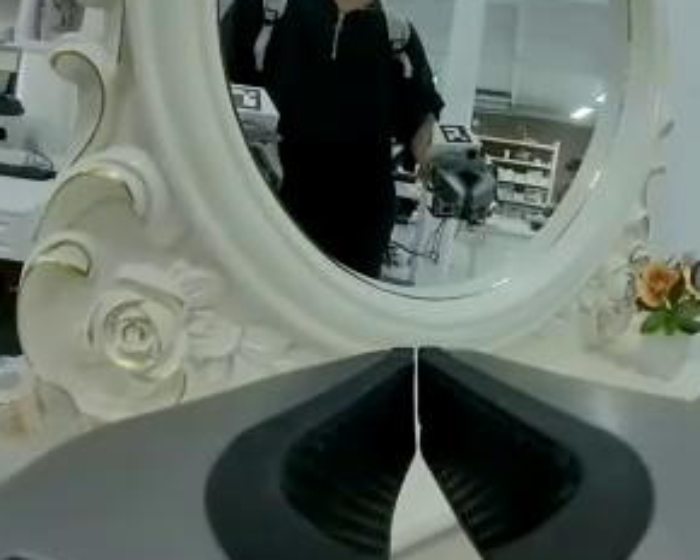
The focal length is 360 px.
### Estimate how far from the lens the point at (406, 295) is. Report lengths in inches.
12.7 in

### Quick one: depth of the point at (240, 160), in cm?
20.7 cm

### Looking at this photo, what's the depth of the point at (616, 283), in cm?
38.3 cm

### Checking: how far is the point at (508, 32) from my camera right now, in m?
2.205 m

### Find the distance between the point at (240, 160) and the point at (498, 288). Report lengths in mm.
267 mm

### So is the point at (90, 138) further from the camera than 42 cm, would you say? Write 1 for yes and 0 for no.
0

